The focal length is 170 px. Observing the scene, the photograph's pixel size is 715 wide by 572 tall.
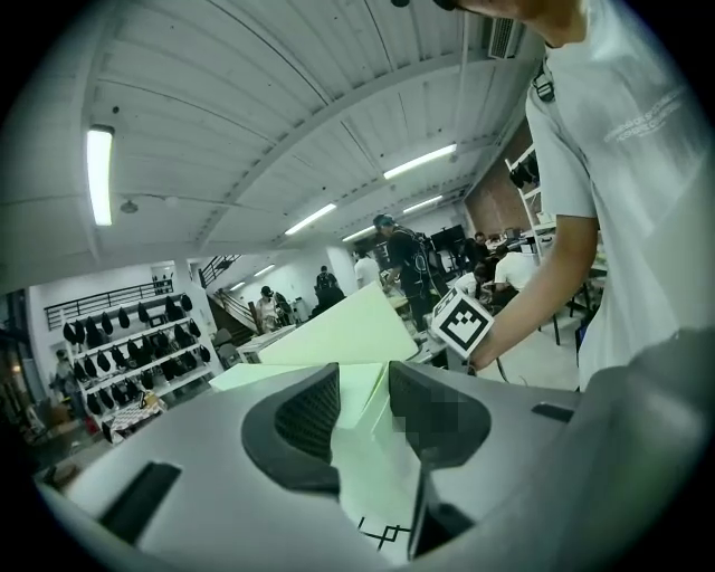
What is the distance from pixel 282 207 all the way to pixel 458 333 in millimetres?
3532

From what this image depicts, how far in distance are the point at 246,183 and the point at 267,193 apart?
0.60 meters

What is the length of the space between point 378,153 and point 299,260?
11.643ft

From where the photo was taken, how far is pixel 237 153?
53.78 inches

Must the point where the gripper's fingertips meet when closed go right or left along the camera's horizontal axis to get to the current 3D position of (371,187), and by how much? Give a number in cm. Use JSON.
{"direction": "right", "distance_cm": 24.4}

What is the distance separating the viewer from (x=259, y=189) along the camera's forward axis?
216.4 centimetres

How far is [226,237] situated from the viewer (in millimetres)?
3038

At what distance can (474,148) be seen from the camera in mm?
2366

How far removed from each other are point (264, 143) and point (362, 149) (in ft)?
4.42

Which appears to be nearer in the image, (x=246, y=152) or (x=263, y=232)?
(x=246, y=152)

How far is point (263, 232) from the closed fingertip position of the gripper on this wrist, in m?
4.40

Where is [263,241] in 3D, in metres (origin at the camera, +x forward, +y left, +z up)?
(4.096, 2.569, 1.042)

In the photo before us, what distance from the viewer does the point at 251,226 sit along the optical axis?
3.14 meters

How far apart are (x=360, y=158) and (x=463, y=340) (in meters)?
2.93

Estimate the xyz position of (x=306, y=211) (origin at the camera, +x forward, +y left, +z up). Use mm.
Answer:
(3514, 1172, 1541)

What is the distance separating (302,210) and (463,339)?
3832 millimetres

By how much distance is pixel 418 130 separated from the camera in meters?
1.93

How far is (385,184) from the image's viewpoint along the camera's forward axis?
318.2cm

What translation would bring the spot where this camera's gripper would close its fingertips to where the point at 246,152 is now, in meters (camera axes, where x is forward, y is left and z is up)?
(1.309, 1.286, 1.508)

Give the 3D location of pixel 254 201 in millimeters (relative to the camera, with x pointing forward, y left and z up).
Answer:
(2395, 1750, 1320)

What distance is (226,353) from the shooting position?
254.5 centimetres

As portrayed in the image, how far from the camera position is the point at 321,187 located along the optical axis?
2.78 m
